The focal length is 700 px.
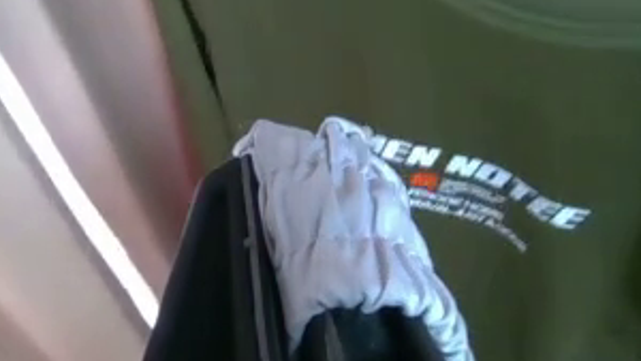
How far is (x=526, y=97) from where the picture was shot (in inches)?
15.43

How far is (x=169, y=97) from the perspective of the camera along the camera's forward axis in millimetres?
521

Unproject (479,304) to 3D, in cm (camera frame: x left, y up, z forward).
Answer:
(-12.2, -9.8, 56.1)

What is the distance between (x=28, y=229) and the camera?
50.1 cm

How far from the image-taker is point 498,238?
496 millimetres

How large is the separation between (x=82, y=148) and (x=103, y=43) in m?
0.077

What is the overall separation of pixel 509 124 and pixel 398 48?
7.7 centimetres

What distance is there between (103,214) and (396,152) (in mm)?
228

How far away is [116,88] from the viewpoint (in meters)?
0.473

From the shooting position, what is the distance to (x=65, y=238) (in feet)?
1.676

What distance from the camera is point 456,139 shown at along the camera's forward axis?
0.439 m

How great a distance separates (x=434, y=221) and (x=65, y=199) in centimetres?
26.8

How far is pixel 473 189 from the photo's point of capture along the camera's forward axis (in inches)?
18.48

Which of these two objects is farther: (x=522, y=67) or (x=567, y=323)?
(x=567, y=323)

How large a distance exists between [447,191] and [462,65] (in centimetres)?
11.4

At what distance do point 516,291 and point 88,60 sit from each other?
0.345 m

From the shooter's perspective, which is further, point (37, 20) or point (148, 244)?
point (148, 244)

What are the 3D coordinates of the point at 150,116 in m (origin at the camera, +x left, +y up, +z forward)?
(0.128, 0.048, 0.511)

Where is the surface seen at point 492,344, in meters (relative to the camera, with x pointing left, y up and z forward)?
(-0.141, -0.138, 0.598)

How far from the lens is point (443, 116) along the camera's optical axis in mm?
427
